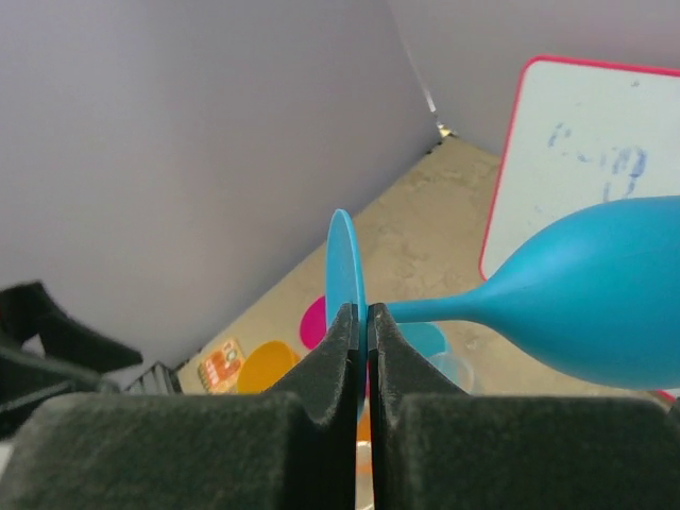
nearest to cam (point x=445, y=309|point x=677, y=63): point x=445, y=309
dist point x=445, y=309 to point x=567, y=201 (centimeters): 41.6
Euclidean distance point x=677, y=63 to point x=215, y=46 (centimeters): 59.2
